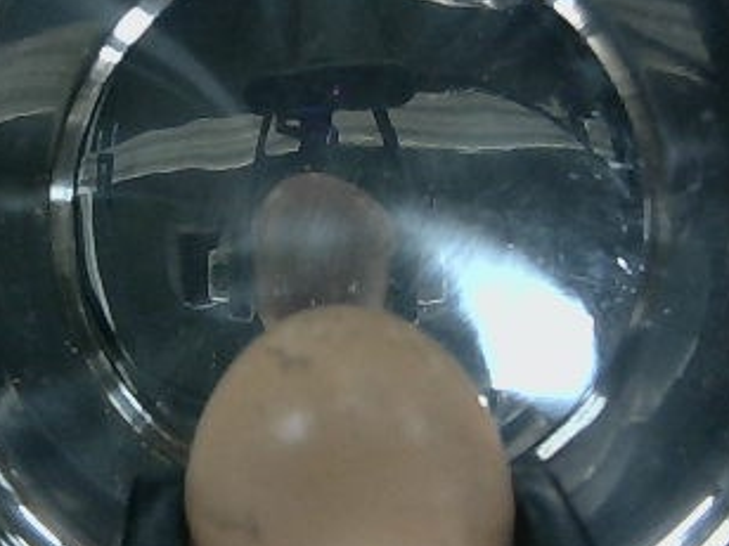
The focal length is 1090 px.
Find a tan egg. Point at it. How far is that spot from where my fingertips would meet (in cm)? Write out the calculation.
Where the fingertips would meet: pixel (342, 538), depth ≈ 16.0 cm
Tan egg: pixel (349, 466), depth ≈ 13.7 cm
Forward = object depth − fingertip depth = 13.7 − 16.0 = -2.3 cm
Right of the fingertips ≈ -0.1 cm
Down from the fingertips ≈ -1.7 cm
Straight-line distance = √(forward² + right² + down²) = √((-2.3)² + (-0.1)² + (-1.7)²) = 2.9 cm
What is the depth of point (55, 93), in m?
0.244
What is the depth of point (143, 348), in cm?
25.3
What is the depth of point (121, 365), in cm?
25.3
